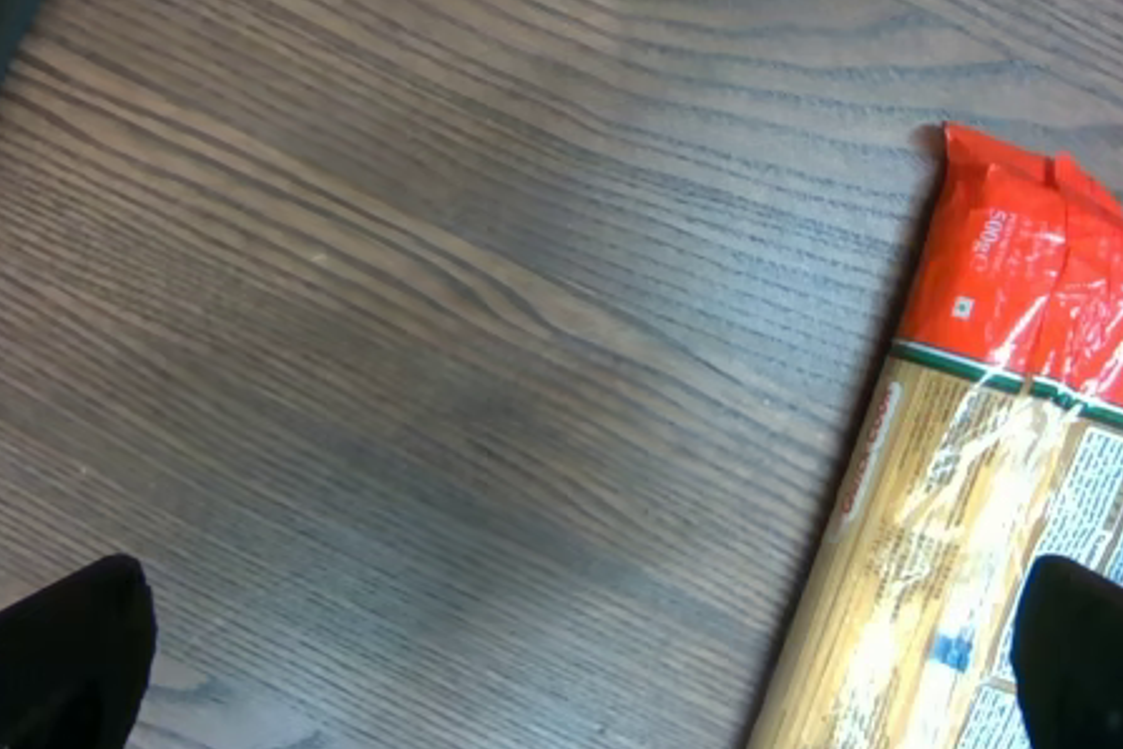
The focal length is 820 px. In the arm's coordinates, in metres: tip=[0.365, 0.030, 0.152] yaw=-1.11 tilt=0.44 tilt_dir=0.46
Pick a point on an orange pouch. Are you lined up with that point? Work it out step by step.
Orange pouch: pixel (1046, 365)
Spot straight below the gripper: (568, 412)
Gap right in the image ≈ 0.131 m
Gap up in the image ≈ 0.018 m
Image right, in the arm's axes = (cos(yaw), sin(yaw)) = (cos(-1.11), sin(-1.11)) = (0.445, -0.896)
Image up, in the arm's axes = (-sin(yaw), cos(yaw)) = (0.896, 0.445)
Move = gap right × image right + gap up × image up = 0.131 × (0.445, -0.896) + 0.018 × (0.896, 0.445) = (0.074, -0.109) m
Target = tip + move = (0.365, 0.030) + (0.074, -0.109) = (0.439, -0.079) m
Distance to move = √(0.074² + (-0.109)²) = 0.132 m
Lined up (within 0.02 m)? 0.132 ≥ 0.02, so no
